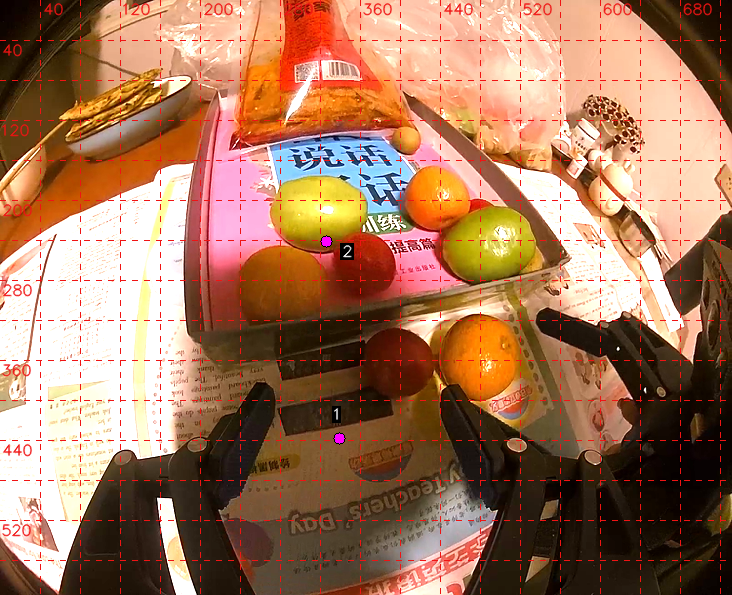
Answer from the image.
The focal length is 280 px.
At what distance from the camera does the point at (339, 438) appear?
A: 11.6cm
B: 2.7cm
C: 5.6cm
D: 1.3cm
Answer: A
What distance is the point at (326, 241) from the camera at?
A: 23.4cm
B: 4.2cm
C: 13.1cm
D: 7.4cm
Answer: C
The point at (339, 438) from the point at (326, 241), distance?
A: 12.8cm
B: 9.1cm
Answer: B
